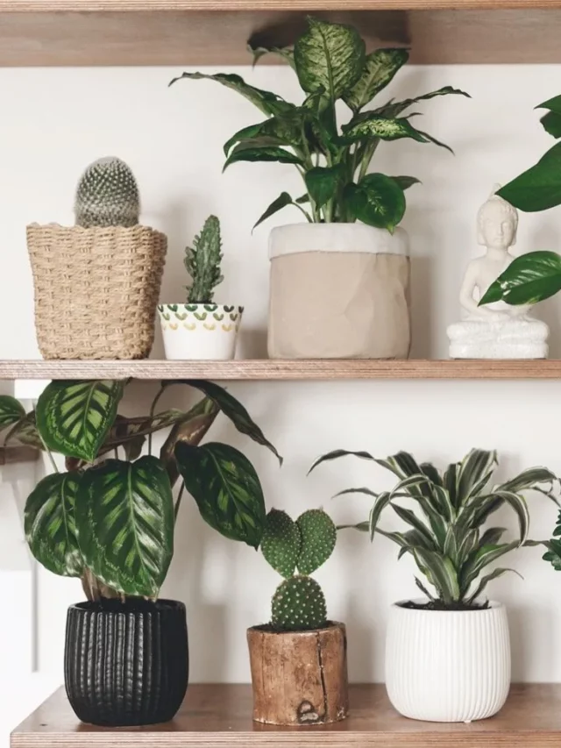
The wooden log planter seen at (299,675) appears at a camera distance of 65.3 inches.
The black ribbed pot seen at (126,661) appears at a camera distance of 65.7 inches.
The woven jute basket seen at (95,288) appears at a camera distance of 66.2 inches.
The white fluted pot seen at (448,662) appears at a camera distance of 65.3 inches.
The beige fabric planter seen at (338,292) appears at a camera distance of 66.1 inches.
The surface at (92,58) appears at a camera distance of 73.8 inches.
